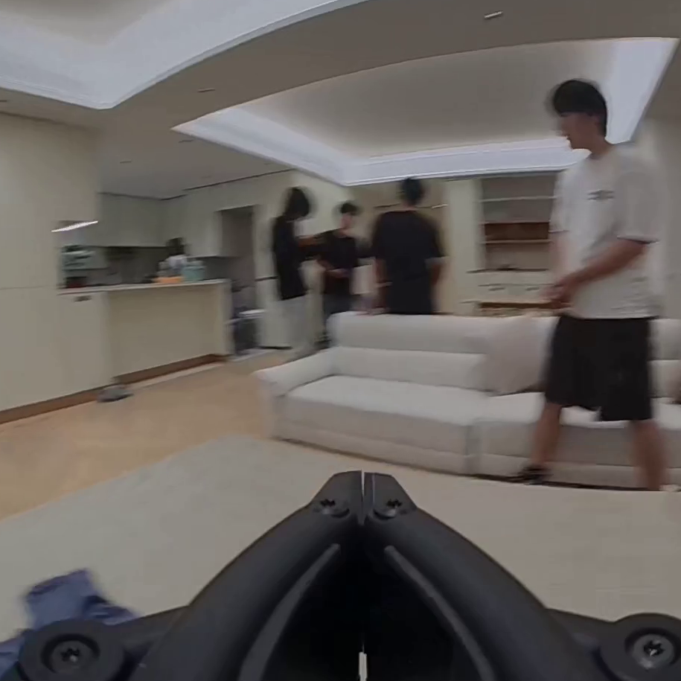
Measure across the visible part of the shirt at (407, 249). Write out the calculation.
Physical size ≈ 71.0 cm
Endpoints: (407, 210), (407, 313)
Size in the image = 313 − 210 = 103 px
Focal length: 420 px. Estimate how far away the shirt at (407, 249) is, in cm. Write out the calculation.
Distance = focal length × physical size / size in the image = 420 × 71.0 / 103 = 289.5 cm
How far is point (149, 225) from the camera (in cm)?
643.5
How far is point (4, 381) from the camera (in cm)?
245.9
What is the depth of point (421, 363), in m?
2.65
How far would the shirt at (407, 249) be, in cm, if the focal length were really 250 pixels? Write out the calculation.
Distance = focal length × physical size / size in the image = 250 × 71.0 / 103 = 172.3 cm
